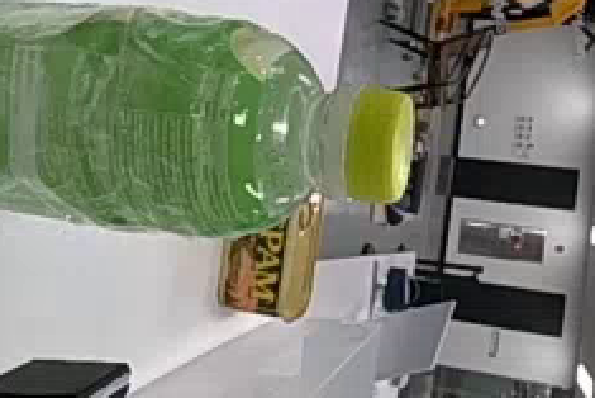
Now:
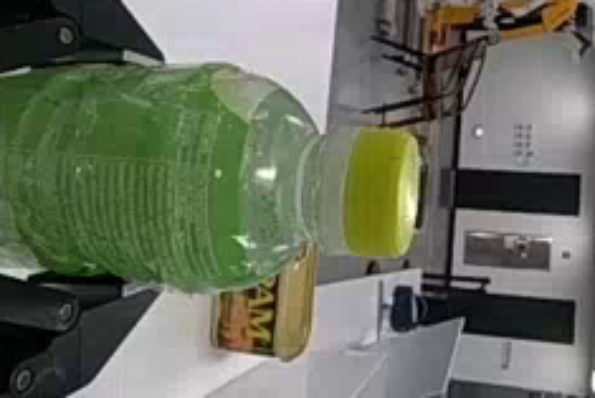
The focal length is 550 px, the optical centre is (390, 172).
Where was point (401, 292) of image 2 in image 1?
[395, 274]
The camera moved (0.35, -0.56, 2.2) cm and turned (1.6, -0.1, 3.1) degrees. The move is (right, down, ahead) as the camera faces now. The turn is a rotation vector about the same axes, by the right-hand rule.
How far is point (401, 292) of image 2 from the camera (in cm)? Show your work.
Same point in image 1: (395, 274)
Lens distortion: small
With the camera's turn undone = (395, 274) rotated by (-1.6, 0.1, -3.1) degrees = (402, 290)
Shift in y = 290 - 292 = -2 px, too small to triangulate
Depth by eye: about 154.9 cm
